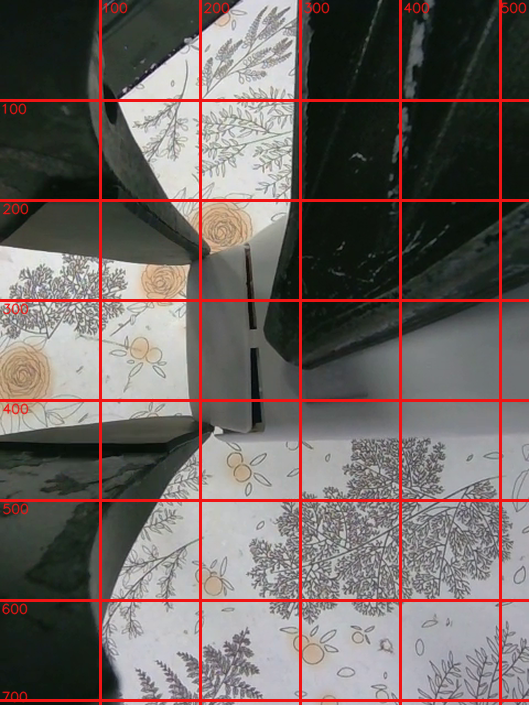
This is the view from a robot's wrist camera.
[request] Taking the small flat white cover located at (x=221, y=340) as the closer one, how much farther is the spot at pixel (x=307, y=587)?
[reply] Approximately 116 mm
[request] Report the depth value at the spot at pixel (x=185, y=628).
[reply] Approximately 254 mm
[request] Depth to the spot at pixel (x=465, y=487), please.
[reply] Approximately 238 mm
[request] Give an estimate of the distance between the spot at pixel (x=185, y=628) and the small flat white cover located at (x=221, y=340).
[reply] Approximately 197 mm
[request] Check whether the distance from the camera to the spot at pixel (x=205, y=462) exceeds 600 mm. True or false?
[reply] False
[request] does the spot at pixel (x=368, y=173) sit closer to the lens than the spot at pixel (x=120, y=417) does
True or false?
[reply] True
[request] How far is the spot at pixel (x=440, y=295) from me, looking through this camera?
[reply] Approximately 65 mm
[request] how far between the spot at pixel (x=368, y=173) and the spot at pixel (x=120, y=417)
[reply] Approximately 230 mm
